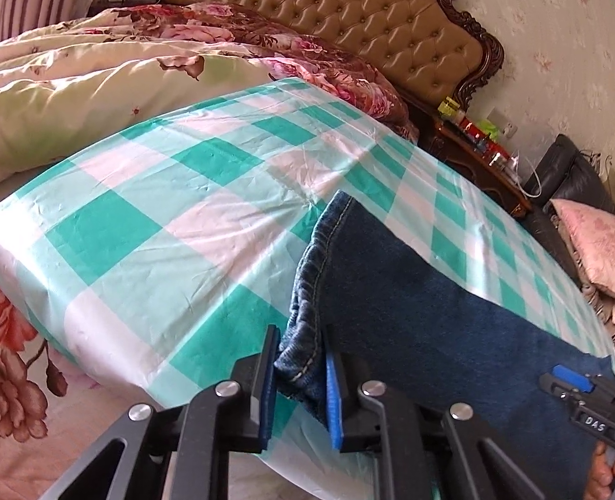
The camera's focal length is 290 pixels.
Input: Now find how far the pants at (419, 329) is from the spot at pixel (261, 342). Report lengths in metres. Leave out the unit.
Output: 0.108
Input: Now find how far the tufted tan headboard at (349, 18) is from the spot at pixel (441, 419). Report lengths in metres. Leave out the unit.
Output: 1.643
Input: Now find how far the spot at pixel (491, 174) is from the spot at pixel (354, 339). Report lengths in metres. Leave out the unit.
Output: 1.204
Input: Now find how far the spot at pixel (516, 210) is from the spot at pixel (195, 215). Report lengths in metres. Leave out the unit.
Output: 1.352
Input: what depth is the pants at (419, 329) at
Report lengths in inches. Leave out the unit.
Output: 7.0
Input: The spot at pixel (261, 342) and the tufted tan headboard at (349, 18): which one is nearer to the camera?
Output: spot at pixel (261, 342)
